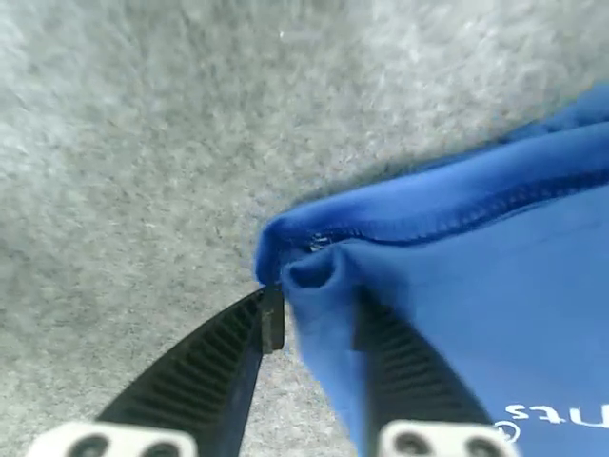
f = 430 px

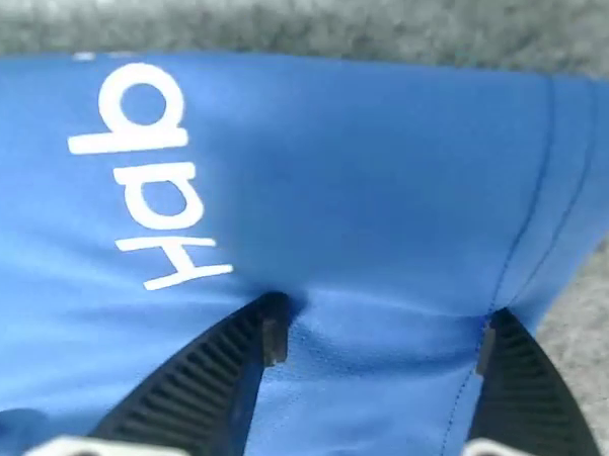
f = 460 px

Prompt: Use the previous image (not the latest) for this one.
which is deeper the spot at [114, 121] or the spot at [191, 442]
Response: the spot at [114, 121]

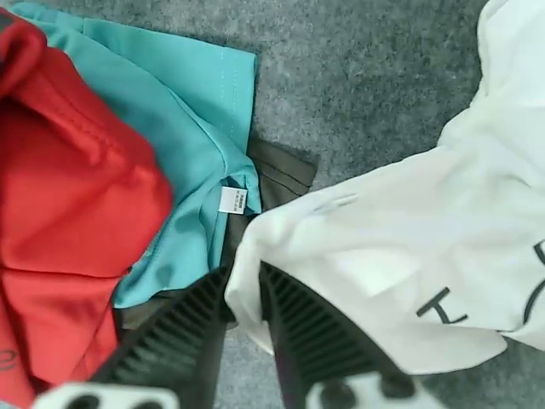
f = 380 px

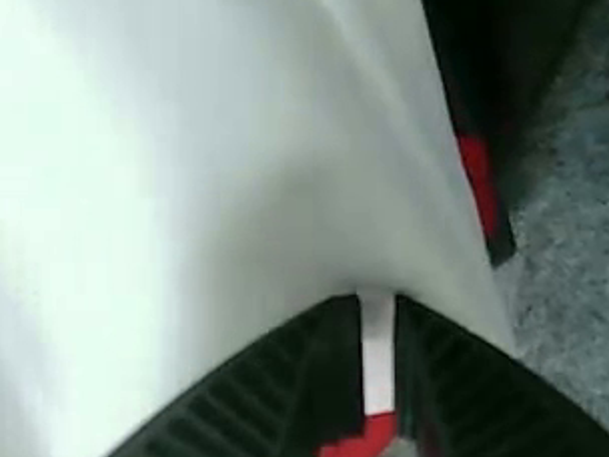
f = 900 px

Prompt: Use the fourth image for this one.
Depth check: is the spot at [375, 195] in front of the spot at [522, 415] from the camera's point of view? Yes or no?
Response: no

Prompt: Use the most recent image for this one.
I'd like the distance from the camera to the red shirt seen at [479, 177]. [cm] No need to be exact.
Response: approximately 14 cm

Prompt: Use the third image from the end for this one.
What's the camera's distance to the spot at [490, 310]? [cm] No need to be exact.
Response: approximately 12 cm

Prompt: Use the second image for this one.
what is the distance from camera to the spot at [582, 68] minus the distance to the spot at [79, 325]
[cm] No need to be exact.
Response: approximately -4 cm

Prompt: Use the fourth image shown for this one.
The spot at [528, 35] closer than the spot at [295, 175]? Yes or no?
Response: no

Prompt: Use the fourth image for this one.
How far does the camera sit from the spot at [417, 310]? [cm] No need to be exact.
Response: approximately 13 cm

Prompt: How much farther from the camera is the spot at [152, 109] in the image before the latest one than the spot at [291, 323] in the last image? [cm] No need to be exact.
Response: 6 cm

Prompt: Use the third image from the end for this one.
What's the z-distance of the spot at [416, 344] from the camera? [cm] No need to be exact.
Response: approximately 13 cm

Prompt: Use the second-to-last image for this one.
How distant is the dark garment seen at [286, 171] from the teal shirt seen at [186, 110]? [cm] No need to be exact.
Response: approximately 6 cm

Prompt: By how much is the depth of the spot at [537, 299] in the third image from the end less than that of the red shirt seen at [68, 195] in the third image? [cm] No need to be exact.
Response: 3 cm

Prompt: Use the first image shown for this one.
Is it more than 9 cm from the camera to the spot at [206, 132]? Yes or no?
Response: yes

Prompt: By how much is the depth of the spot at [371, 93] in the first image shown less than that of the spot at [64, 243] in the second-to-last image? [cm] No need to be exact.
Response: 4 cm

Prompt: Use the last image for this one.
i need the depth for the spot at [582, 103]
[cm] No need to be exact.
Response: approximately 16 cm

